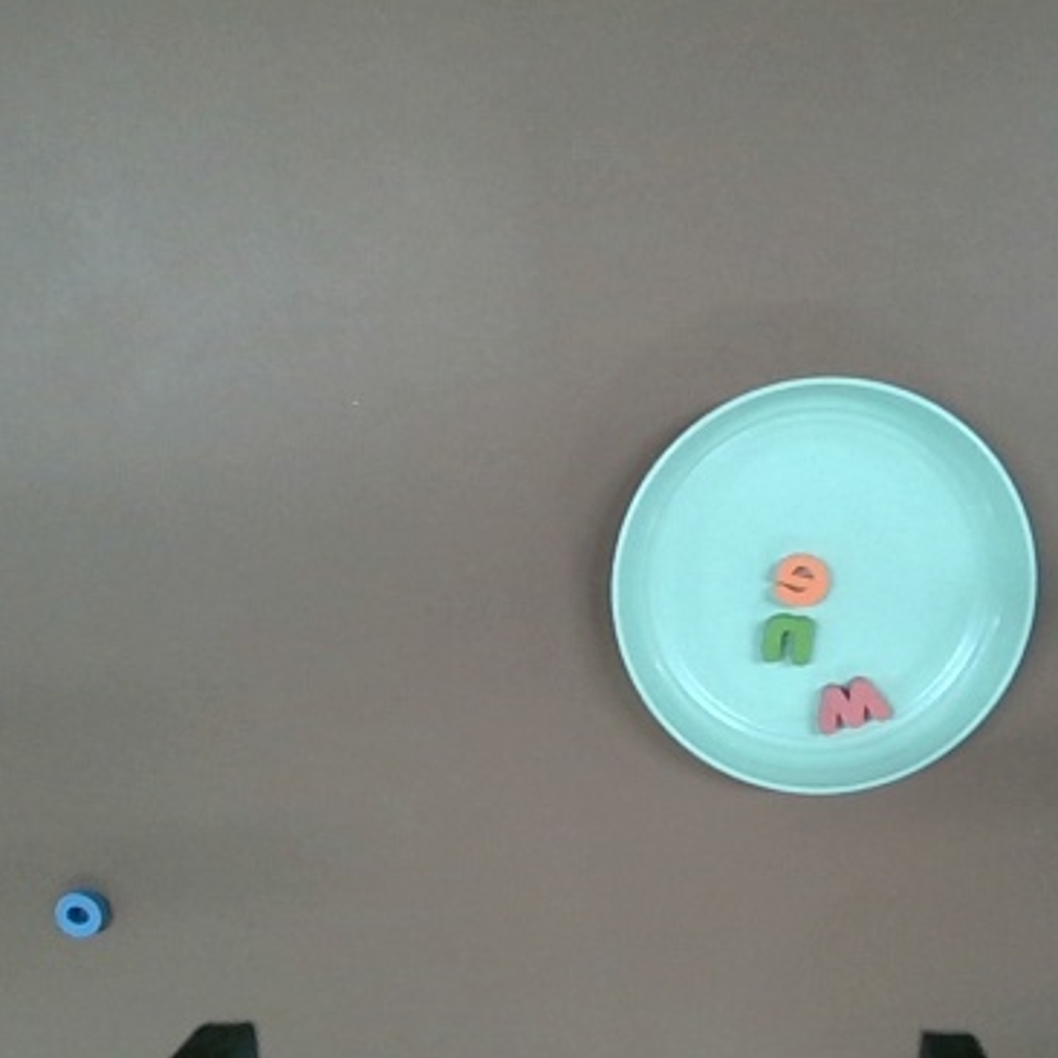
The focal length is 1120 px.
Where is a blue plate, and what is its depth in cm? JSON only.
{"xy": [854, 472], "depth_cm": 52.8}
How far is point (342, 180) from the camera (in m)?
0.51
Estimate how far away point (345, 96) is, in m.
0.50
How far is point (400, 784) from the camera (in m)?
0.57
